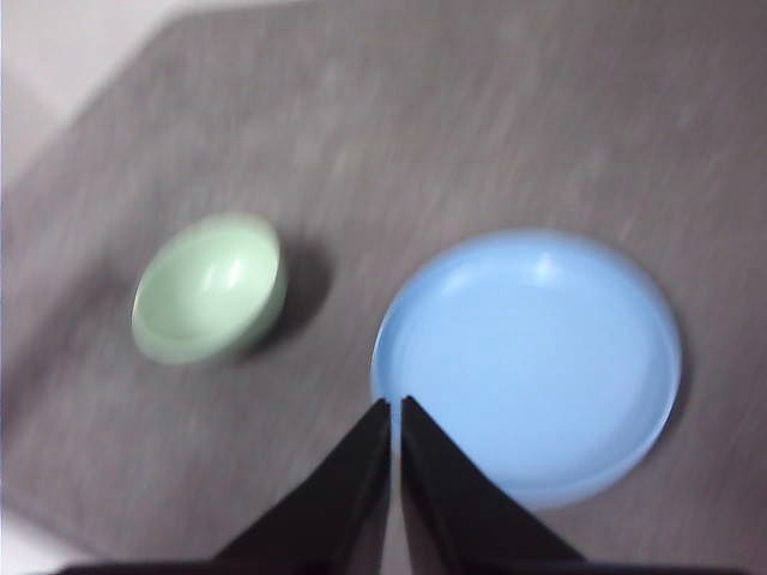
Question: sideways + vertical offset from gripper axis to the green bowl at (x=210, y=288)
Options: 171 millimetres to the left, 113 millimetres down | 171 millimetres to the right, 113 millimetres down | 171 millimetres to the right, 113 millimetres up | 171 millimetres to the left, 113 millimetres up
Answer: 171 millimetres to the left, 113 millimetres down

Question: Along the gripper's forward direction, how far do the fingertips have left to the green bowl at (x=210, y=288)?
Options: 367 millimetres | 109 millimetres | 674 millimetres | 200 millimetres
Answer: 367 millimetres

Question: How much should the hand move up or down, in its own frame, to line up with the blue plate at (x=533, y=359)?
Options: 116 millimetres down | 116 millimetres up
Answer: 116 millimetres down

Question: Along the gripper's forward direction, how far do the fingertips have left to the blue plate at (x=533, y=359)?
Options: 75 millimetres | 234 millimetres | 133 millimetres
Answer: 234 millimetres

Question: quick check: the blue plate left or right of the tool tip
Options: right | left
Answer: right

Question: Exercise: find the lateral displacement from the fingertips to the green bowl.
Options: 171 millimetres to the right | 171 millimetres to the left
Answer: 171 millimetres to the left

